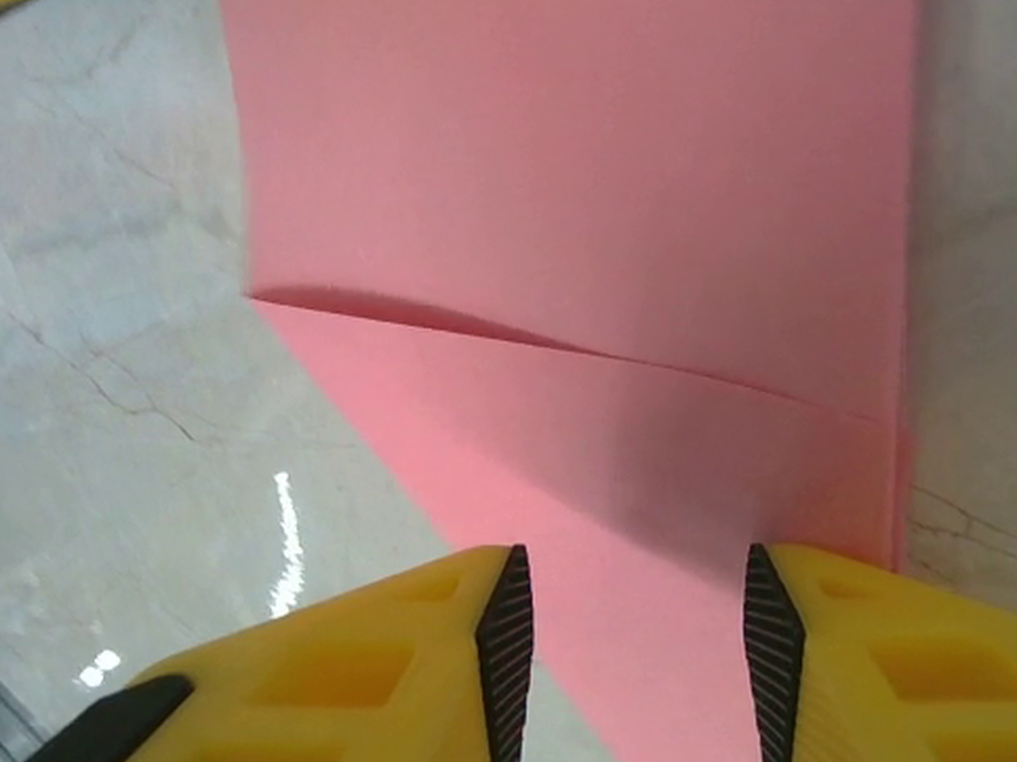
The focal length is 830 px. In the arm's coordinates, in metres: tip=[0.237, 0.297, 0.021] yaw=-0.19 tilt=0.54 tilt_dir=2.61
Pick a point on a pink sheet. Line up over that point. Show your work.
Pink sheet: pixel (571, 24)
Spot straight below the gripper: (682, 533)
Offset right in the image: about -0.013 m
Offset up in the image: about 0.062 m
Image right, in the arm's axes = (cos(yaw), sin(yaw)) = (cos(-0.19), sin(-0.19)) = (0.982, -0.189)
Image up, in the arm's axes = (-sin(yaw), cos(yaw)) = (0.189, 0.982)
Move = offset right * image right + offset up * image up = -0.013 * (0.982, -0.189) + 0.062 * (0.189, 0.982) = (-0.001, 0.063) m
Target = tip + move = (0.237, 0.297) + (-0.001, 0.063) = (0.236, 0.360) m
Distance to move = sqrt((-0.001)^2 + 0.063^2) = 0.063 m
Lined up before moving (within 0.02 m)? 0.063 >= 0.02, so no
